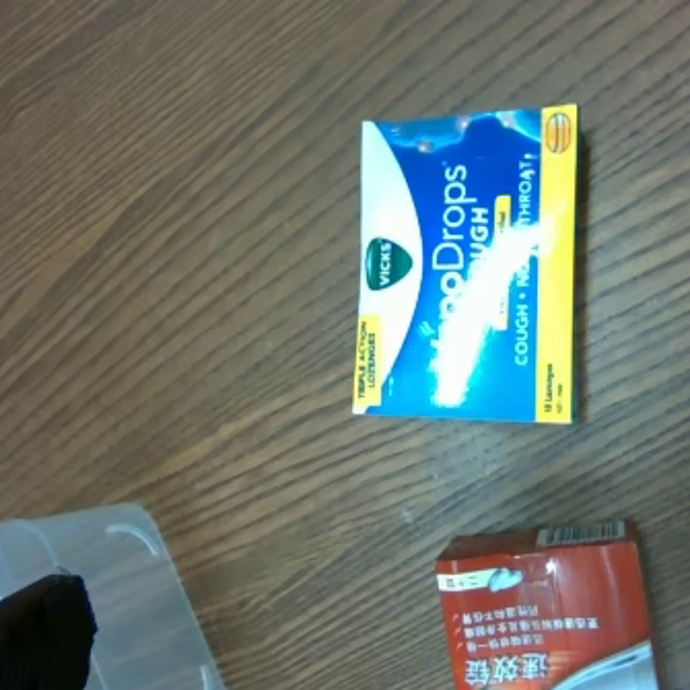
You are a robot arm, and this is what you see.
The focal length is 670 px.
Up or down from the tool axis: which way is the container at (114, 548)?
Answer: down
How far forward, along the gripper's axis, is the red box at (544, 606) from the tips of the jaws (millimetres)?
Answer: 102
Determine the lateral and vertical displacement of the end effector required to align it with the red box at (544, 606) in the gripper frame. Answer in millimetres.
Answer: 49 to the right / 98 down
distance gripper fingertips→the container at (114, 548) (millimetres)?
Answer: 217
